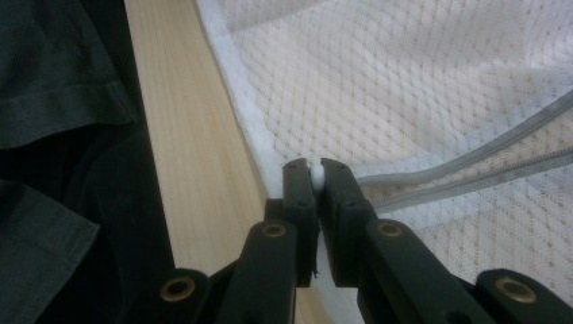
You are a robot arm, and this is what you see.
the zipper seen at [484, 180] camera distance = 14cm.
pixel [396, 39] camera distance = 16cm.
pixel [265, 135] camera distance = 15cm.
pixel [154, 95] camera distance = 16cm.
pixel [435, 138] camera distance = 15cm.
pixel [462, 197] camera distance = 14cm.
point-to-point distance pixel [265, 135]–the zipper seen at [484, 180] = 11cm.
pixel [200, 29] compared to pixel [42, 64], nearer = Pixel [200, 29].
